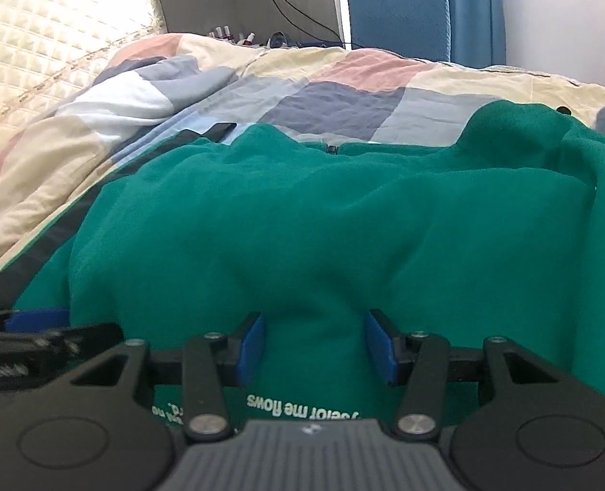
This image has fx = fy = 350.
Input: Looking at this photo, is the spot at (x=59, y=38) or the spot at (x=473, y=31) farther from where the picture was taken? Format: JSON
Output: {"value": "spot at (x=473, y=31)"}
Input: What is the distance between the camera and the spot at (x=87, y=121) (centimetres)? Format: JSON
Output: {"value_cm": 47.5}
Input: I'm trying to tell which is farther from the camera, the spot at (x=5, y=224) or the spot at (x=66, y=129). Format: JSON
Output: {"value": "spot at (x=66, y=129)"}
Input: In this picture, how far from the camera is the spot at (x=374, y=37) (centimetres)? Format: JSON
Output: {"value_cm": 112.3}
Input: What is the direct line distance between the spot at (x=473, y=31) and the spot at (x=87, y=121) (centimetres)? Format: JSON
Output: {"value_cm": 190.8}
